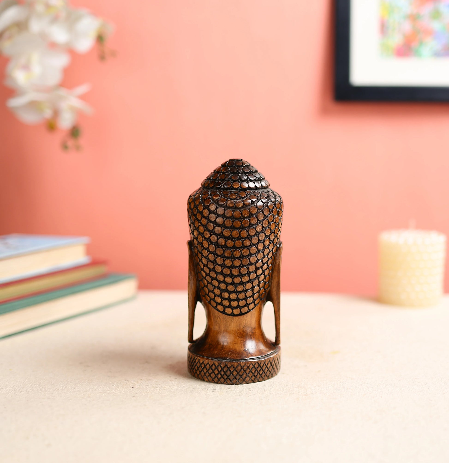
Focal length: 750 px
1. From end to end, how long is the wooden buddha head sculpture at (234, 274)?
18.1 centimeters
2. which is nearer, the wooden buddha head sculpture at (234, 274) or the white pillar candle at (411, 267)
the wooden buddha head sculpture
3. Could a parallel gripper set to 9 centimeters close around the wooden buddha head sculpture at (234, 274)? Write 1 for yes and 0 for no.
1
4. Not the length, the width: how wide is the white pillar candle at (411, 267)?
7.1 centimeters
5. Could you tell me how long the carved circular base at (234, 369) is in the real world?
7.4 centimeters
